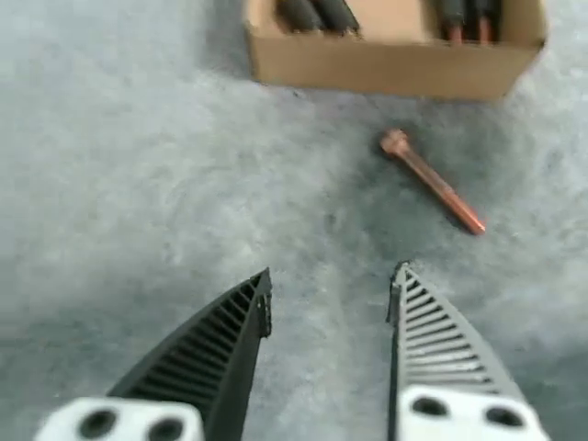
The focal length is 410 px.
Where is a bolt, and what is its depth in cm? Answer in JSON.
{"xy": [432, 182], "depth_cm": 23.1}
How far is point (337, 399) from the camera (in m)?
0.207
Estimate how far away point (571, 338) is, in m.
0.209
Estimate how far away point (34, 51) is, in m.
0.277
